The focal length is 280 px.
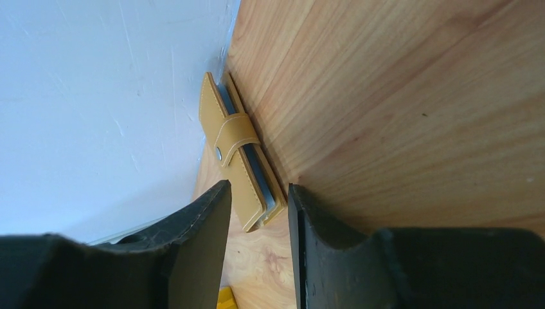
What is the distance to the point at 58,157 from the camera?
24.8cm

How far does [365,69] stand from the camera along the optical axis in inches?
3.38

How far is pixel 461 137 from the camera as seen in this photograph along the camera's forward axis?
6.5cm

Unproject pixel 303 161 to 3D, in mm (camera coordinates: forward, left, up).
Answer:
(136, -17, -4)

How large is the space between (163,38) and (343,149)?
12.3cm

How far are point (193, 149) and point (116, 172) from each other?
0.322ft

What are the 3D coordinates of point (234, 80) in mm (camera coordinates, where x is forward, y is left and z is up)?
(191, 25, 50)

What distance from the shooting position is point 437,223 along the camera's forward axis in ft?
0.253

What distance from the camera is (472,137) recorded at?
0.063 m

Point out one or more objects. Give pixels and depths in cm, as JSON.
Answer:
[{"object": "mustard covers", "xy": [234, 160], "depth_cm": 17.6}]

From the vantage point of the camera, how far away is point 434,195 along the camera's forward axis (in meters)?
0.076

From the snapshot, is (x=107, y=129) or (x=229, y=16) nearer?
(x=229, y=16)

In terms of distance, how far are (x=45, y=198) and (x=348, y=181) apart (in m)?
0.387

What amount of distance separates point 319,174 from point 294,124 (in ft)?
0.087

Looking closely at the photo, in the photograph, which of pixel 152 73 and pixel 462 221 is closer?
pixel 462 221

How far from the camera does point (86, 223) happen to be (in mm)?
561

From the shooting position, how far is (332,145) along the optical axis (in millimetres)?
112
